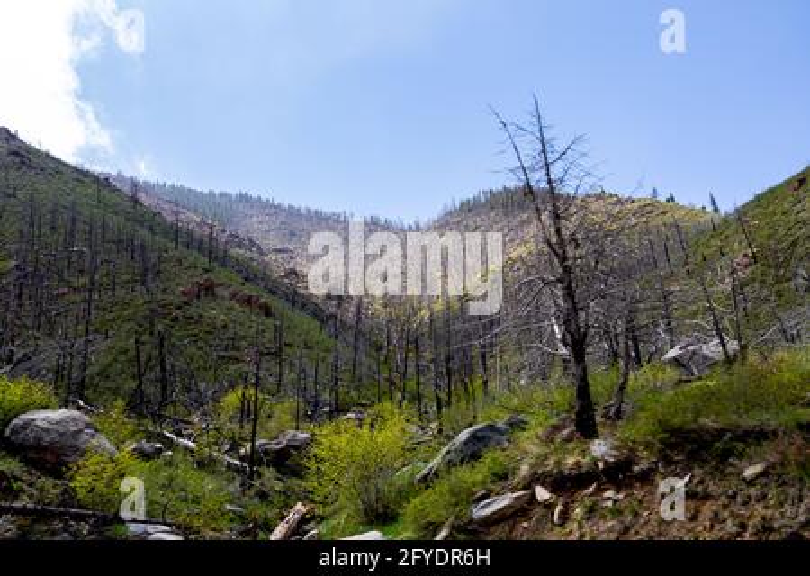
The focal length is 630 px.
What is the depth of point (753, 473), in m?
8.445
